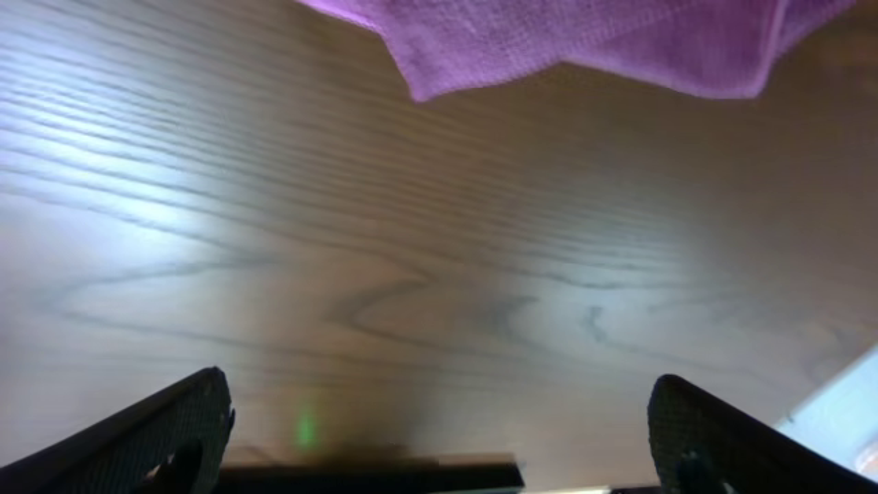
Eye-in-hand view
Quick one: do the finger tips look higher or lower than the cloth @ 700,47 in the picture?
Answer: lower
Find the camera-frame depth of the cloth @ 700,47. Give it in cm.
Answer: 19.8cm
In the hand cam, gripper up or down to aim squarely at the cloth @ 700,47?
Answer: up
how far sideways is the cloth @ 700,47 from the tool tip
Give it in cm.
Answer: right by 11.8cm
